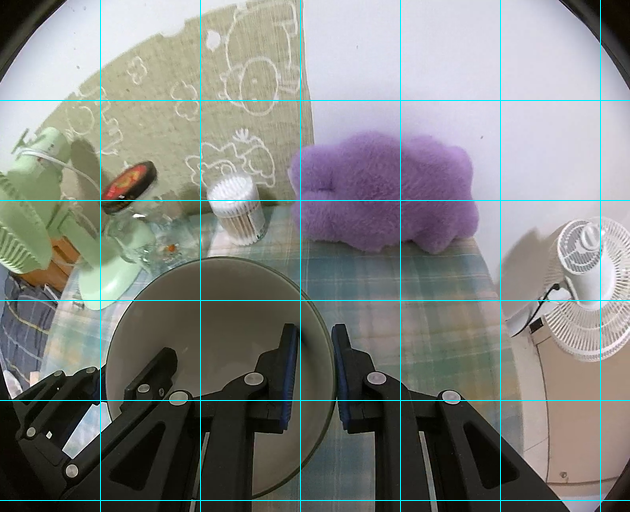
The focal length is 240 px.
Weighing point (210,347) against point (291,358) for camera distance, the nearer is point (291,358).
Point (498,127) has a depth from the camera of 0.223 metres.
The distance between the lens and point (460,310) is 0.220 metres.
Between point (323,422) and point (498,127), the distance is 0.369 metres.
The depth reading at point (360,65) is 0.195 metres.
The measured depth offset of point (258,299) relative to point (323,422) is 0.054 metres.
